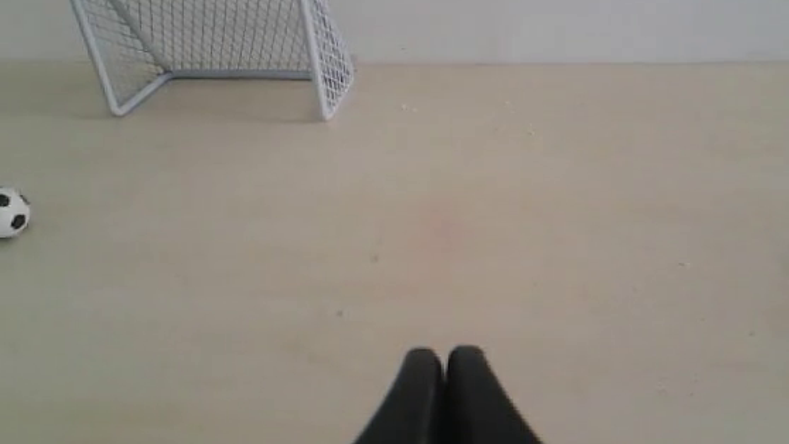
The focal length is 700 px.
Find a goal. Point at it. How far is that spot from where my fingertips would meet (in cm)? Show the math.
Where the fingertips would meet: pixel (447, 397), depth ≈ 12.0 cm
Goal: pixel (214, 31), depth ≈ 65.1 cm
Ahead = object depth - fingertip depth = 65.1 - 12.0 = 53.1 cm
Right of the fingertips ≈ -21.9 cm
Down from the fingertips ≈ -19.9 cm
Straight-line distance = sqrt(ahead^2 + right^2 + down^2) = sqrt(53.1^2 + (-21.9)^2 + (-19.9)^2) = 60.8 cm
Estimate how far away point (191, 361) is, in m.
0.373
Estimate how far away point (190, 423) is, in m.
0.340
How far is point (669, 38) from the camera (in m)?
0.618
